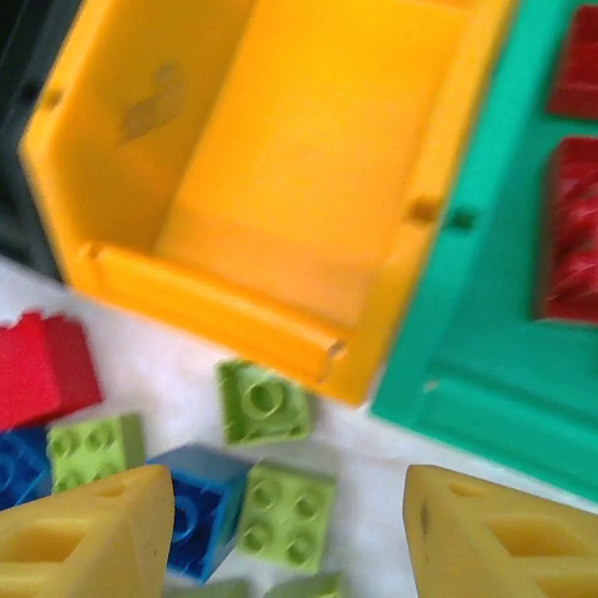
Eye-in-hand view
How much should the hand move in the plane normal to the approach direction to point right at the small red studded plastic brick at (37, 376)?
The gripper should go 9.7 cm left and 3.6 cm down.
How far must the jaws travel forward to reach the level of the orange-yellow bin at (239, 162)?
Estimated 15.1 cm.
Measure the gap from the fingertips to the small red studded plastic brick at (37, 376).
About 13.8 cm.
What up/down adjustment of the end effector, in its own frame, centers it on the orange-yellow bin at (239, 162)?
For the arm to point straight at the orange-yellow bin at (239, 162), its up/down shift in gripper coordinates is 3.5 cm up.
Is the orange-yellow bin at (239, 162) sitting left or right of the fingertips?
I'm going with left.
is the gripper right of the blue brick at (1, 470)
Yep.
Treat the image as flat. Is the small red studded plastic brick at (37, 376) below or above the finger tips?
In the image, the small red studded plastic brick at (37, 376) is above the finger tips.
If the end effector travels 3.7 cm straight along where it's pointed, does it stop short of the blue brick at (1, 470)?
Yep.
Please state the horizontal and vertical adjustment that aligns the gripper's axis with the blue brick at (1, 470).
The alignment correction needed for the blue brick at (1, 470) in gripper coordinates is 11.7 cm left and 7.6 cm down.
